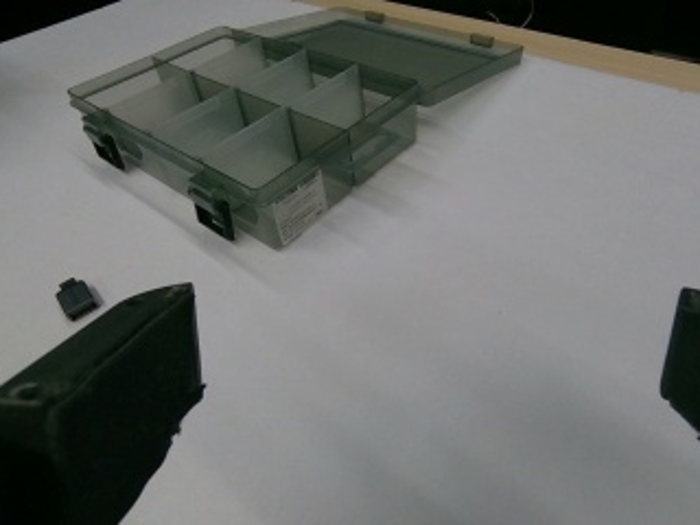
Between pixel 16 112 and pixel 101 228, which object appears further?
pixel 16 112

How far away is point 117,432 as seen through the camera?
67 millimetres

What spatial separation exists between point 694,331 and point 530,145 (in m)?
0.243

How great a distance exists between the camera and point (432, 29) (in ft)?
1.376

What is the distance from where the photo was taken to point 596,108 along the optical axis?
311 millimetres

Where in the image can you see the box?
(250,123)

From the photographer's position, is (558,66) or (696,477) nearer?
(696,477)

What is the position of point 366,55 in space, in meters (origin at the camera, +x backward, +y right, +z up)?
(-0.406, 0.015, 0.177)

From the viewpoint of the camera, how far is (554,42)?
38.9 cm

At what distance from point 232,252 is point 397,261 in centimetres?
8.9

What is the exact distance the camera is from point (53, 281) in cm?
26.4

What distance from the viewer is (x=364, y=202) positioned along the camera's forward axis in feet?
0.904

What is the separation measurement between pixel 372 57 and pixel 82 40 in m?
0.341

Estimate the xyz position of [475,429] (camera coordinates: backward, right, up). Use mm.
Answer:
(-175, 47, -63)

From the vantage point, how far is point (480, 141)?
0.303m

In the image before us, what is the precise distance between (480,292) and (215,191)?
139mm

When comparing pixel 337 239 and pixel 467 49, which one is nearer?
pixel 337 239

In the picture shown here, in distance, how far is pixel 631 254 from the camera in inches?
8.65
